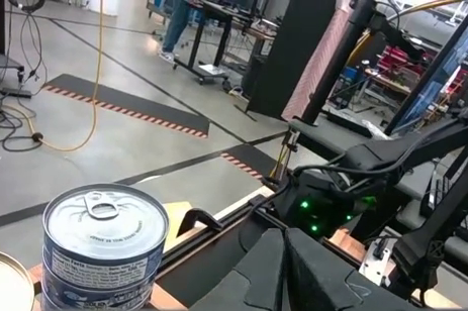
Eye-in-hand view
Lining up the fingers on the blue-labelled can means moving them 4.3 in left and 2.3 in down.
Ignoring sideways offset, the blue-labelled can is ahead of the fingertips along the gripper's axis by 3.7 in.
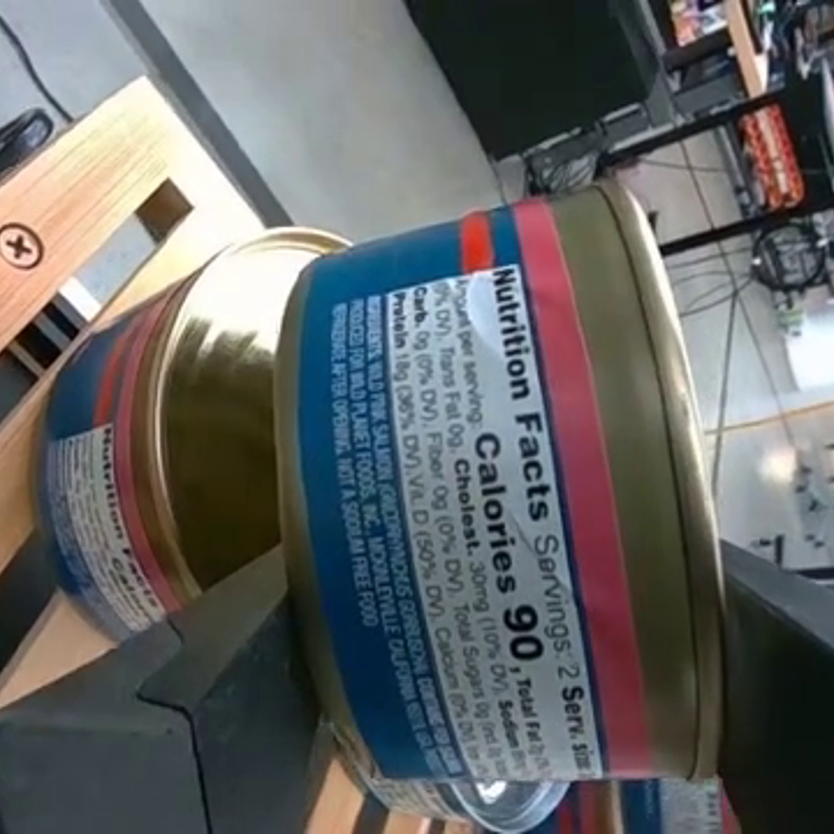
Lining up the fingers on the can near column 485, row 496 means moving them 0.2 in left and 0.8 in up.
